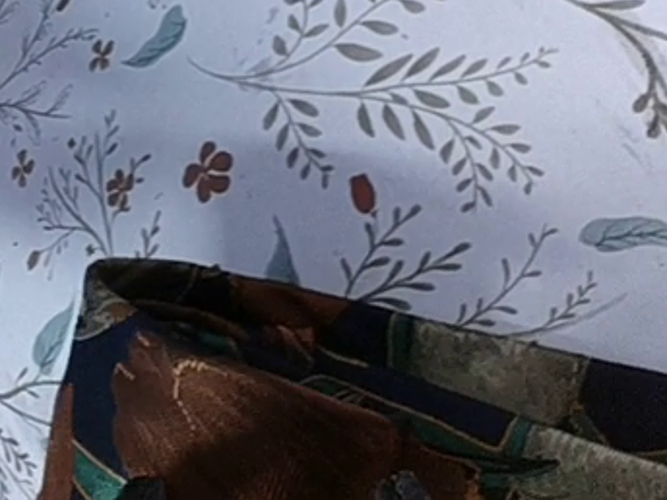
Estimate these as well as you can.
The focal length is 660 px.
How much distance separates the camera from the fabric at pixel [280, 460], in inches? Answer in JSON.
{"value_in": 3.8}
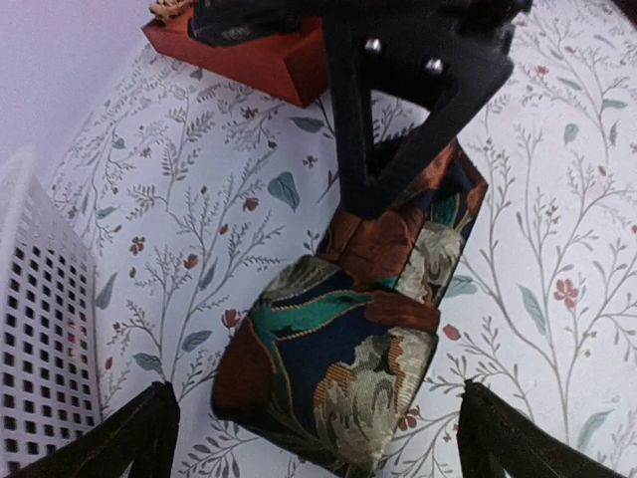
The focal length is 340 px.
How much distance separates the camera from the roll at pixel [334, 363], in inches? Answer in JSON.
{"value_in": 3.9}
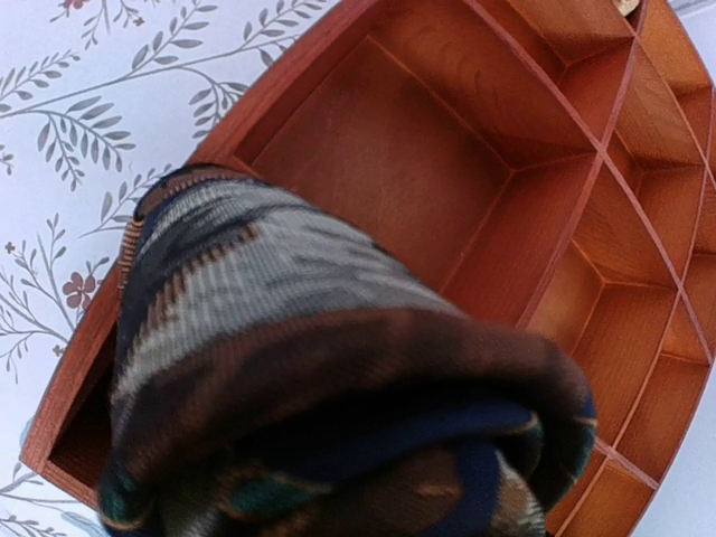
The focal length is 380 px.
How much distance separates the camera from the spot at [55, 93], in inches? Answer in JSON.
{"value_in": 3.5}
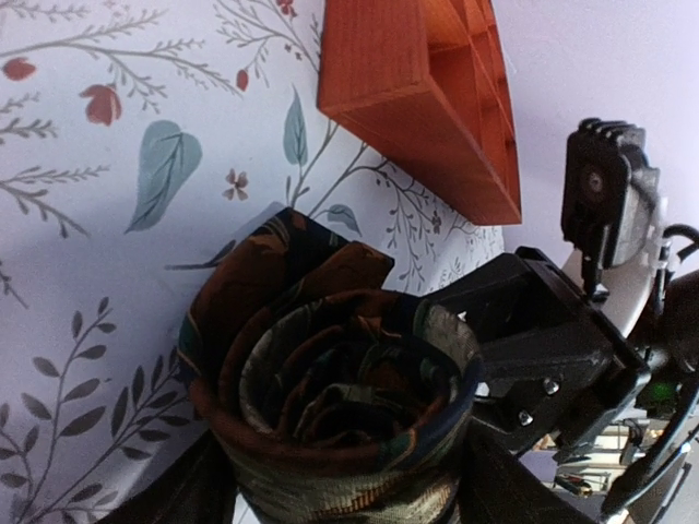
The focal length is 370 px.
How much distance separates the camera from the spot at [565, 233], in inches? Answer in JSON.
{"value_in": 5.5}
